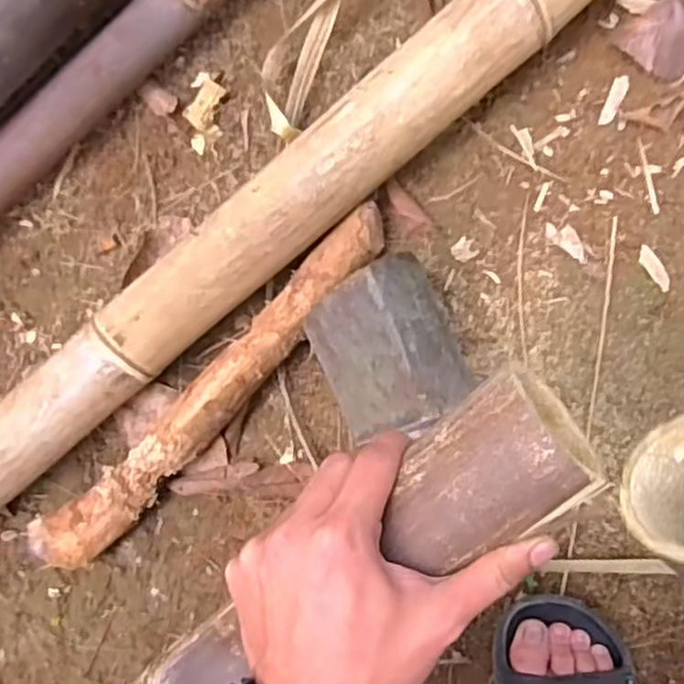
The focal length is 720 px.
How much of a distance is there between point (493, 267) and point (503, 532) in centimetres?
34.0

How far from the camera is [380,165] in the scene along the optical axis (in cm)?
55.1

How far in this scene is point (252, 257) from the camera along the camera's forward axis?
0.56 metres

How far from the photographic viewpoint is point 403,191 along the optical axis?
0.60 metres

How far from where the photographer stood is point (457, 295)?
1.950ft

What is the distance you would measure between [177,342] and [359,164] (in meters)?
0.19

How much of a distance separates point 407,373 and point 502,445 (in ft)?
0.73

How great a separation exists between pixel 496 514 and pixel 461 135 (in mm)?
397

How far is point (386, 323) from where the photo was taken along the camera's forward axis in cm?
50.5

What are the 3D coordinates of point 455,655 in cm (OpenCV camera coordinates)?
(9.6, 26.4, 56.2)

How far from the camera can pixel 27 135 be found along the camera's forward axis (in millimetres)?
609

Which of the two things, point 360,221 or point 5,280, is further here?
point 5,280

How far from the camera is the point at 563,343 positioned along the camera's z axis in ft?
1.89

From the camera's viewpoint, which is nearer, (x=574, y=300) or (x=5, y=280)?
(x=574, y=300)

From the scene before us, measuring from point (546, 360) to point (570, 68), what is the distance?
227mm

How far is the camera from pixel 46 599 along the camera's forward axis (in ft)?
2.06

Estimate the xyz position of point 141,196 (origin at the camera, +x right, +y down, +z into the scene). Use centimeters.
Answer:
(-16.6, -11.5, 65.1)

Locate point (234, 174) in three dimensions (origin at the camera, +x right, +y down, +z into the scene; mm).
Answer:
(-85, -130, 632)

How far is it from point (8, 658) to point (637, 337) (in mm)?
616

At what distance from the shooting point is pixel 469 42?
532 mm
